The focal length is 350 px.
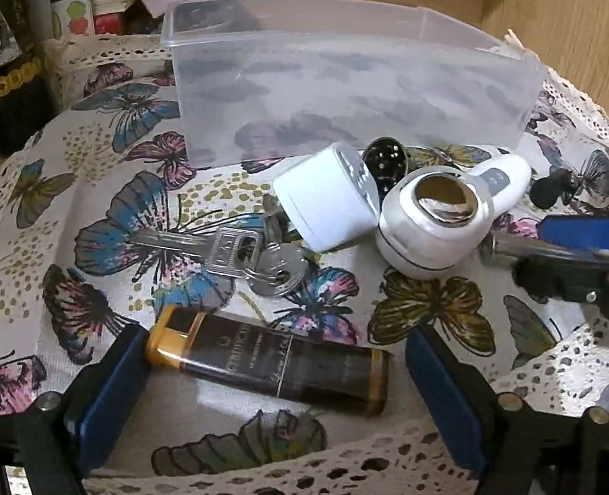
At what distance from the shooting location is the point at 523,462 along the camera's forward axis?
4.8 centimetres

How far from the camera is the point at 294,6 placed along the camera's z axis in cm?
25.5

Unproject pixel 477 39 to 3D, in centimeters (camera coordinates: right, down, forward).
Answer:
(15.5, -17.8, 24.0)

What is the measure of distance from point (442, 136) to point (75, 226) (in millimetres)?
226

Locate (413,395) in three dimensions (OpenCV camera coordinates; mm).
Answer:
(37, 50, 107)

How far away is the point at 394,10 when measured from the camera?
0.279 metres

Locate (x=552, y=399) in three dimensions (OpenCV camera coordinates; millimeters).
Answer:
(99, 61, 104)

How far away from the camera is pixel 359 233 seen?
0.134 metres

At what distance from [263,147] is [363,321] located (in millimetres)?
108

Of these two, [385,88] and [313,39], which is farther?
[385,88]

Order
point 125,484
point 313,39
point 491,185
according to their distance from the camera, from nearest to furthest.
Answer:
point 125,484
point 313,39
point 491,185

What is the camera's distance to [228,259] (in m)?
0.142

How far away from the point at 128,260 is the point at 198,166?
0.069 m

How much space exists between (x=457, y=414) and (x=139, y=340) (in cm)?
9.0

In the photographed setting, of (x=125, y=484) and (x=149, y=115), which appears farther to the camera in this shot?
(x=149, y=115)

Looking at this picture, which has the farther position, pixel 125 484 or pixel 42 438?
pixel 125 484

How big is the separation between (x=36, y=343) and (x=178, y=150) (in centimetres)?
13.7

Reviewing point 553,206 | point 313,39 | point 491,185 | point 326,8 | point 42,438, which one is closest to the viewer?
point 42,438

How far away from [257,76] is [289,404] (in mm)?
138

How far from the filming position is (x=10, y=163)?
7.13 inches

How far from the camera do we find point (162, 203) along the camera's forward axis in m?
0.160

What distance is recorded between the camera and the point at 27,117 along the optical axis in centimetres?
19.1

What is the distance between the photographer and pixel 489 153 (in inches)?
8.76
